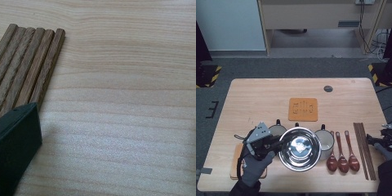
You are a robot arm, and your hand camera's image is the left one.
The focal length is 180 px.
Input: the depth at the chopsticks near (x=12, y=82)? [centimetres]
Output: 11.0 cm
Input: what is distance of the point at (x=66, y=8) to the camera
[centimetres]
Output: 14.9 cm
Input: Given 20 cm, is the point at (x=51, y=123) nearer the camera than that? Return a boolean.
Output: true
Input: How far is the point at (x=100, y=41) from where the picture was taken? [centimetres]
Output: 13.0 cm
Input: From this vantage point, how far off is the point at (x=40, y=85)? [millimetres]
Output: 109 mm
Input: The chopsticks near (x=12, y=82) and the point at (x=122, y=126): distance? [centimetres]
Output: 7.1 cm
